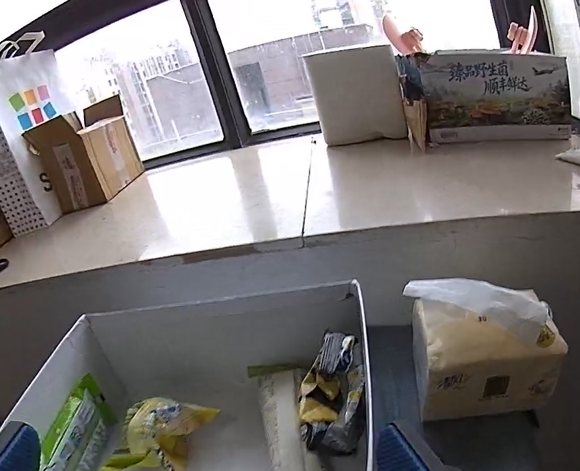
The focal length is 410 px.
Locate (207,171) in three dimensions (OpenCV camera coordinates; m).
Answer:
(-0.159, -0.130, 0.796)

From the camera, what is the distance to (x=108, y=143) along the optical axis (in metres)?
0.819

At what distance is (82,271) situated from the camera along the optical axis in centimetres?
47.7

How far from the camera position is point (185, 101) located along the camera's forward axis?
94.9cm

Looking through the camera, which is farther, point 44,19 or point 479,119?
point 44,19

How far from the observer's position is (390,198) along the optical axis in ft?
1.585

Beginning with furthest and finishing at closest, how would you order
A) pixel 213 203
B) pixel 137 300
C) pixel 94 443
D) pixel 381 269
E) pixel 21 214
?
pixel 21 214
pixel 213 203
pixel 137 300
pixel 381 269
pixel 94 443

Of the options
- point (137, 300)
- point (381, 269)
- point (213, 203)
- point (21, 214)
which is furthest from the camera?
point (21, 214)

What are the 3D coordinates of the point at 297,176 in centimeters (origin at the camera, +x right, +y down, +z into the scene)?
(1.4, -9.1, 63.1)

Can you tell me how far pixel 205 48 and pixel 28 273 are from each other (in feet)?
2.083

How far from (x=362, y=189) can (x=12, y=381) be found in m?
0.705

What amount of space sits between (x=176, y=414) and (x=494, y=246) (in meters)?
0.366

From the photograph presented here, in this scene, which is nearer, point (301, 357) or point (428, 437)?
point (428, 437)

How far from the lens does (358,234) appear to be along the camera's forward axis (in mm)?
424

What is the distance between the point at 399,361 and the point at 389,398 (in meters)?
0.053

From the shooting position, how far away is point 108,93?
940 millimetres

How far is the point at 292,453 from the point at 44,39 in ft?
3.641

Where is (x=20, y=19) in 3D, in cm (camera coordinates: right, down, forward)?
(-69.8, -66.3, 85.0)

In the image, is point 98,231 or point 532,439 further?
point 98,231

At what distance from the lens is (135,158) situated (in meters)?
0.935

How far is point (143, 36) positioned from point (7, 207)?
0.524 m

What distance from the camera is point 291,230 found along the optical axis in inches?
17.81

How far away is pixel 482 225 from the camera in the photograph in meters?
0.403
